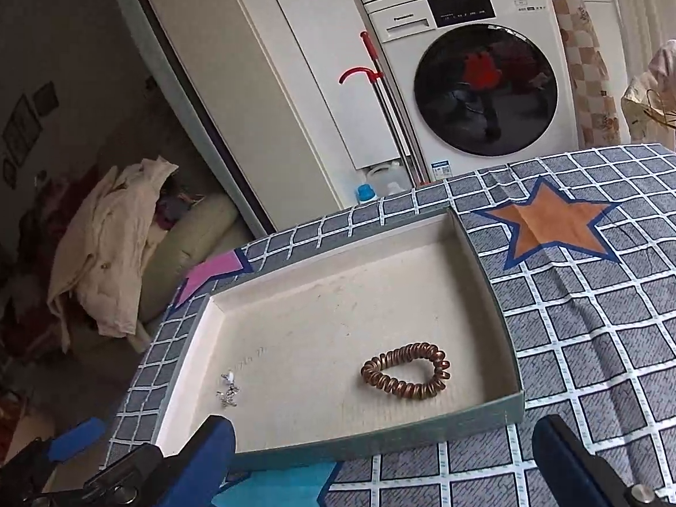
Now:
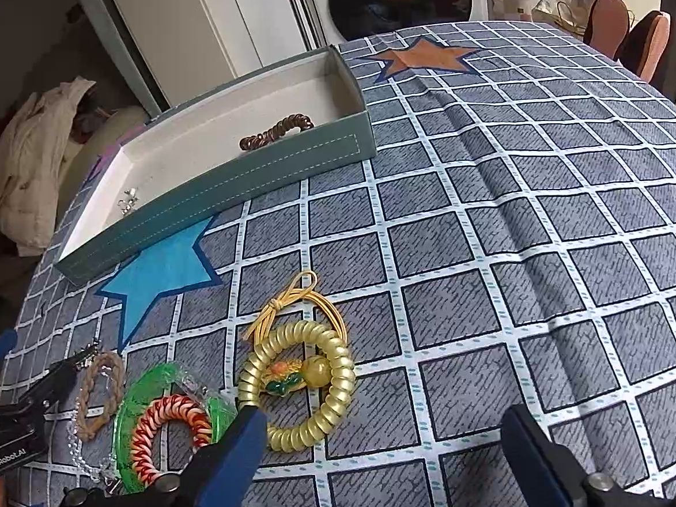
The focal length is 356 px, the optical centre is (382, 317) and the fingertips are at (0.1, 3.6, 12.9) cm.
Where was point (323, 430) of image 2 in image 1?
out of view
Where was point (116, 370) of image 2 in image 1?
out of view
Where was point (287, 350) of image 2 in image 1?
out of view
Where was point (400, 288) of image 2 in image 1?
out of view
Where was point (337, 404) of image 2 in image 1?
out of view
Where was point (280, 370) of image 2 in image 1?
out of view
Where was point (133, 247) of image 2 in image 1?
[242, 468]
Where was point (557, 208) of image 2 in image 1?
out of view
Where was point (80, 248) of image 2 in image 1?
[178, 454]
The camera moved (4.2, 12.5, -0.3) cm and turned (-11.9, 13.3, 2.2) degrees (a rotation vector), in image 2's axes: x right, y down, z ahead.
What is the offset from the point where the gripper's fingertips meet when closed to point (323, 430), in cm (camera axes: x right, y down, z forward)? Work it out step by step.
Match in image 1: out of view, so can't triangulate
Depth ≈ 13.3 cm
Right of the camera ≈ -2.3 cm
Down from the camera ≈ 4.4 cm
From the fingertips = (right, down, depth) − fingertips = (-2.3, 4.4, 13.3) − (0.1, 3.6, 12.9) = (-2.4, 0.8, 0.4) cm
Between the fingers? maybe
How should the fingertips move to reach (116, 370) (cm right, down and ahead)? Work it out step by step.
Match in image 1: out of view, so can't triangulate
Depth ≈ 16.3 cm
Right of the camera ≈ -15.6 cm
Down from the camera ≈ 3.1 cm
From the fingertips = (right, down, depth) − fingertips = (-15.6, 3.1, 16.3) − (0.1, 3.6, 12.9) = (-15.7, -0.5, 3.4) cm
Between the fingers? no
